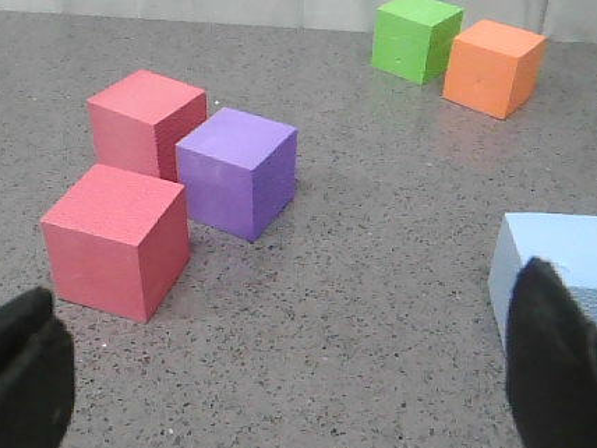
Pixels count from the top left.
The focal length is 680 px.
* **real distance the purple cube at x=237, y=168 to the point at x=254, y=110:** 184 millimeters
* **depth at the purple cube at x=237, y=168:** 430 millimeters
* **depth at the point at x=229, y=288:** 430 millimeters
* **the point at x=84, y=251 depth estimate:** 383 millimeters
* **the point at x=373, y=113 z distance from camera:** 604 millimeters
